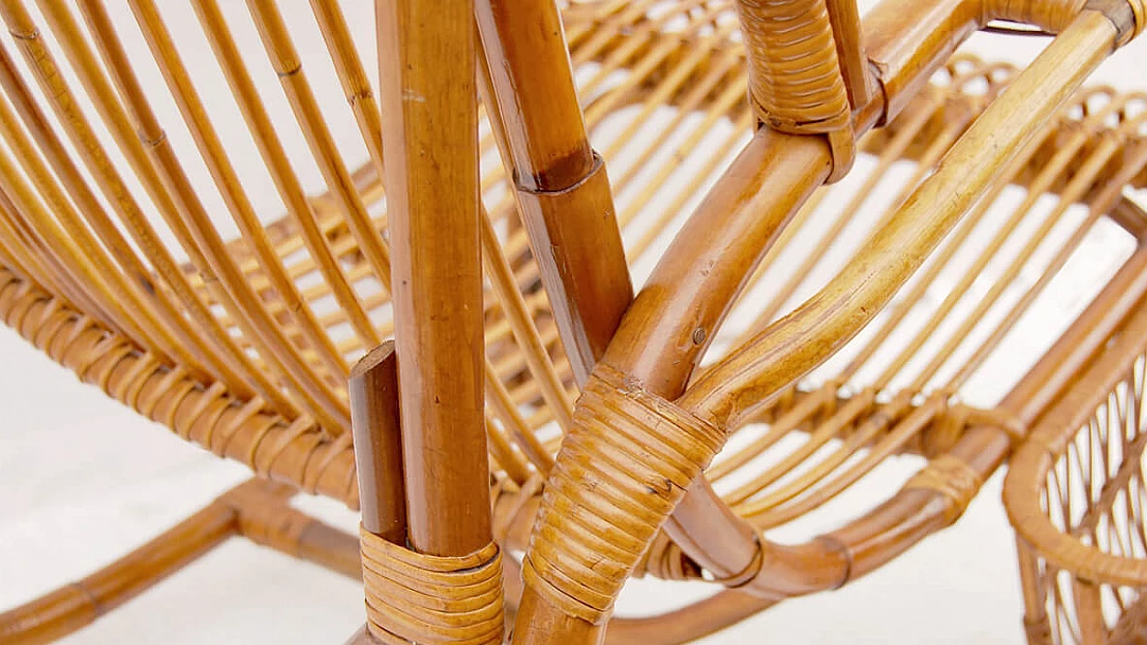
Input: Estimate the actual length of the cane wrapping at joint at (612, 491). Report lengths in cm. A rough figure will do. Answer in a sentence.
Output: Physically, the cane wrapping at joint at (612, 491) is about 7 cm in length.
